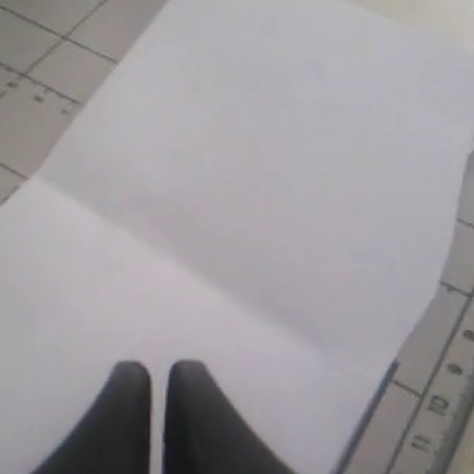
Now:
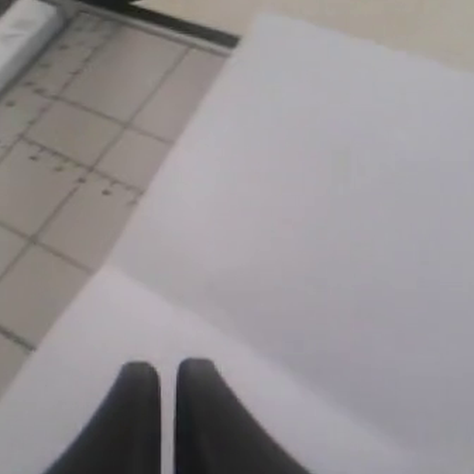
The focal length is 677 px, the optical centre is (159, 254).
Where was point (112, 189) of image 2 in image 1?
[44, 96]
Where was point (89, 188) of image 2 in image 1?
[19, 93]
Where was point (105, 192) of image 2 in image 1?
[36, 98]
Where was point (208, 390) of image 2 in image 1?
on the gripper
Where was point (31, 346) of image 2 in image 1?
out of view
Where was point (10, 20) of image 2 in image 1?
out of view
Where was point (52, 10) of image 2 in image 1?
out of view
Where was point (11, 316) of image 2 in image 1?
out of view
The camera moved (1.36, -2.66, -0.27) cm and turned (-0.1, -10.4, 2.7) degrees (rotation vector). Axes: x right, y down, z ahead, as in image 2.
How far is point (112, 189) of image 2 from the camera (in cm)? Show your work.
Match in image 1: (44, 96)
Lens distortion: small
Corrected for the turn = (44, 96) rotated by (0.1, 10.4, -2.7) degrees = (161, 100)
Parallax in y = 100 - 189 = -89 px
Pixels from centre = 100 - 254 = -154 px
Depth = (focal length * move down - pixels from centre * move ahead) / parallax = (677 * (-2.66) - (-154) * (-0.27)) / (-89) = (-1800.82 - 41.58) / (-89) = -1842.4 / (-89) = 20.7 cm
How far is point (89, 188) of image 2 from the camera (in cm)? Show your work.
Match in image 1: (19, 93)
Lens distortion: small
Corrected for the turn = (19, 93) rotated by (0.1, 10.4, -2.7) degrees = (137, 99)
Parallax in y = 99 - 188 = -89 px
Pixels from centre = 99 - 254 = -155 px
Depth = (focal length * move down - pixels from centre * move ahead) / parallax = (677 * (-2.66) - (-155) * (-0.27)) / (-89) = (-1800.82 - 41.85) / (-89) = -1842.67 / (-89) = 20.7 cm
